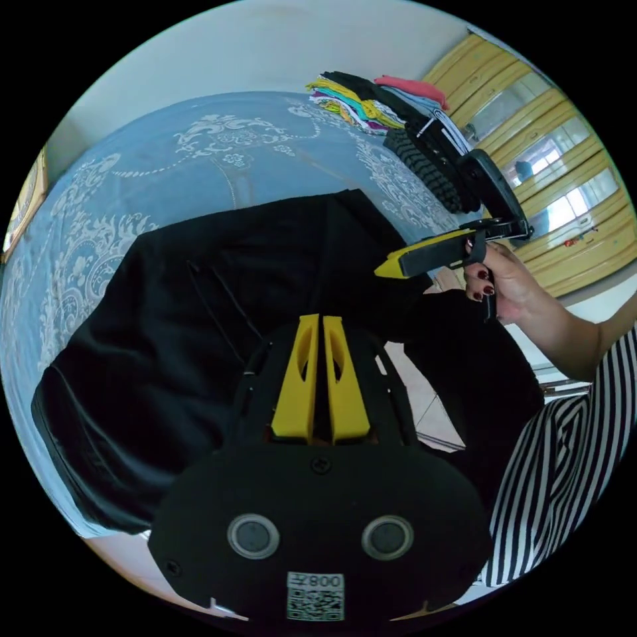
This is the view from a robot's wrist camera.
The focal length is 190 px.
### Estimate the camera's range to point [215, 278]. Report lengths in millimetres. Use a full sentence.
The depth of point [215, 278] is 203 mm.

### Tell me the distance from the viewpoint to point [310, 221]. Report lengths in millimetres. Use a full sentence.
Looking through the camera, point [310, 221] is about 265 mm away.

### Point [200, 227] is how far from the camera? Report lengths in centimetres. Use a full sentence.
Point [200, 227] has a depth from the camera of 20.7 cm.

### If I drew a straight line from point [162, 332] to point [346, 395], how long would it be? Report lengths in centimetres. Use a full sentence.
A string stretched from point [162, 332] to point [346, 395] would measure 21.0 cm.

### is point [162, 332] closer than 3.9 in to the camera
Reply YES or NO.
NO.

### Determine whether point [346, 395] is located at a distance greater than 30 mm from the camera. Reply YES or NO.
YES.

